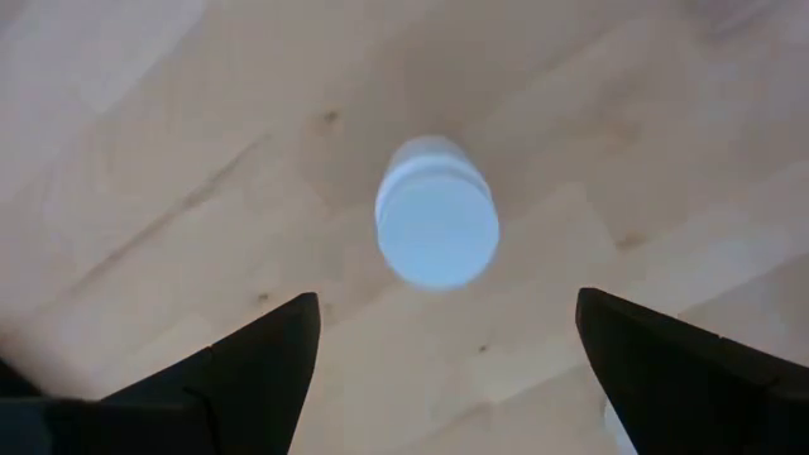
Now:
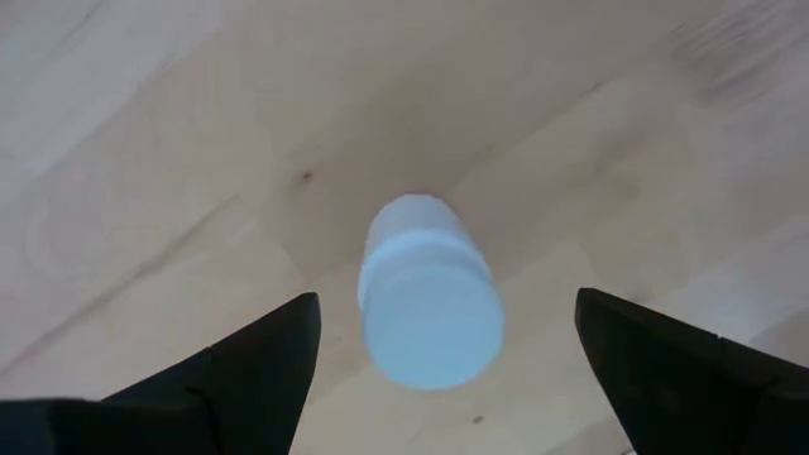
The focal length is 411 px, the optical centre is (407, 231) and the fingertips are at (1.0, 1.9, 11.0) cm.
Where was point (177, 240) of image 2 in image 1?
[215, 177]
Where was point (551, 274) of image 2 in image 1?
[553, 217]
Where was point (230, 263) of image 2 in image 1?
[263, 197]
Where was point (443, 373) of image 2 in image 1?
[443, 273]
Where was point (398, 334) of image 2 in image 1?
[406, 236]
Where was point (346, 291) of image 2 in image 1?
[366, 221]
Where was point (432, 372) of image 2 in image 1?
[434, 271]
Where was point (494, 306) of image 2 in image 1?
[489, 218]
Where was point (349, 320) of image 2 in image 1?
[369, 245]
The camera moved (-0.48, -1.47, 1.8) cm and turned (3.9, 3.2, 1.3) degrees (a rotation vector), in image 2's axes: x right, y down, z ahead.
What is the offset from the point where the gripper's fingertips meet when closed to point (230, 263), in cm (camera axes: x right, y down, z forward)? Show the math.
In image 1: (263, 197)
Lens distortion: small
Without the rotation = (263, 197) rotated by (-3.9, -3.2, -1.3) degrees = (237, 228)
Disparity in y = 228 - 263 = -35 px
Pixels from centre = 228 - 231 = -3 px
Depth = (focal length * move down - pixels from centre * move ahead) / disparity = (411 * (-1.47) - (-3) * 1.8) / (-35) = (-604.17 - (-5.4)) / (-35) = -598.77 / (-35) = 17.1 cm
Right of the camera = (x - centre x) * depth / focal length = (230 - 407) * 17.1 / 411 = -7.4 cm
Down from the camera = (y - centre y) * depth / focal length = (263 - 231) * 17.1 / 411 = 1.3 cm
Offset = (right, down, depth) - fingertips = (-7.4, 1.3, 17.1) - (1.0, 1.9, 11.0) = (-8.4, -0.6, 6.1) cm
Would the fingertips close on that exact spot? no
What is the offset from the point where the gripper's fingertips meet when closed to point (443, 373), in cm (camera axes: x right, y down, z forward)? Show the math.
In image 1: (443, 273)
Lens distortion: small
Without the rotation = (443, 273) rotated by (-3.9, -3.2, -1.3) degrees = (421, 301)
Disparity in y = 301 - 373 = -72 px
Pixels from centre = 301 - 231 = 70 px
Depth = (focal length * move down - pixels from centre * move ahead) / disparity = (411 * (-1.47) - 70 * 1.8) / (-72) = (-604.17 - 126) / (-72) = -730.17 / (-72) = 10.1 cm
Right of the camera = (x - centre x) * depth / focal length = (443 - 407) * 10.1 / 411 = 0.9 cm
Down from the camera = (y - centre y) * depth / focal length = (373 - 231) * 10.1 / 411 = 3.5 cm
Offset = (right, down, depth) - fingertips = (0.9, 3.5, 10.1) - (1.0, 1.9, 11.0) = (-0.1, 1.6, -0.9) cm
Would the fingertips close on that exact spot? maybe
